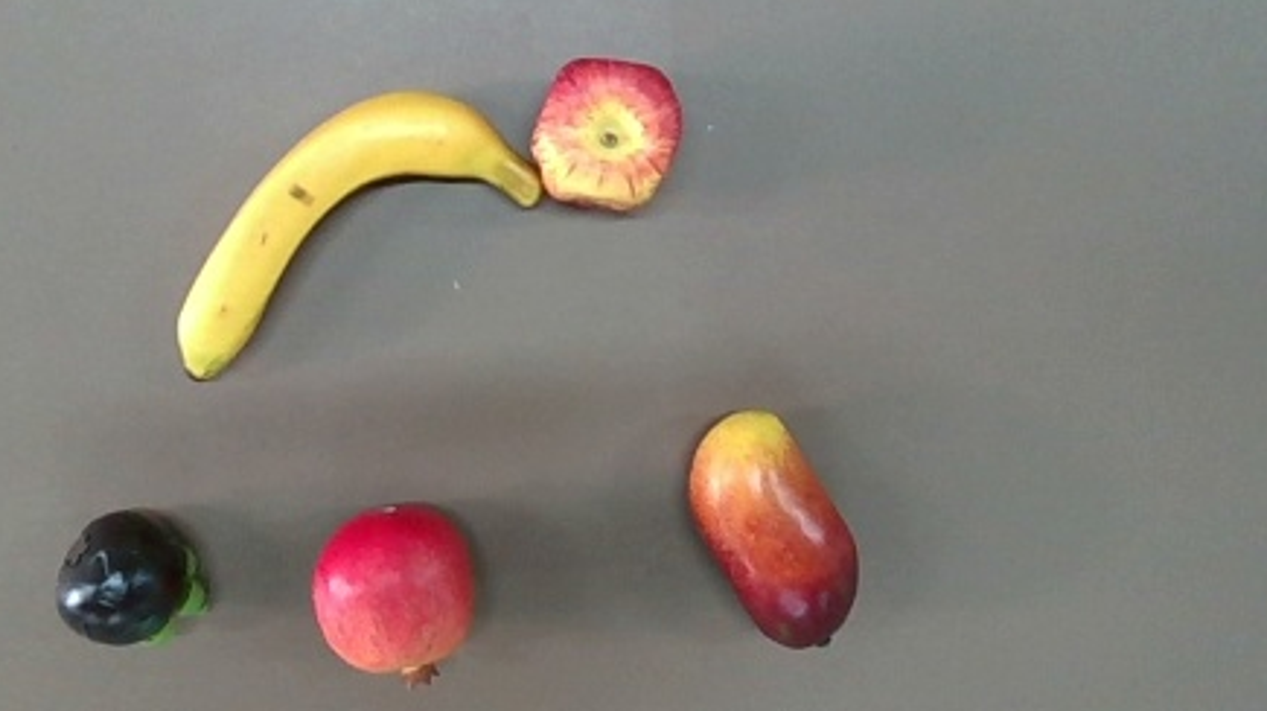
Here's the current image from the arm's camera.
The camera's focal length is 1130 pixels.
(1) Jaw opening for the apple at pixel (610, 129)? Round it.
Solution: 2 inches.
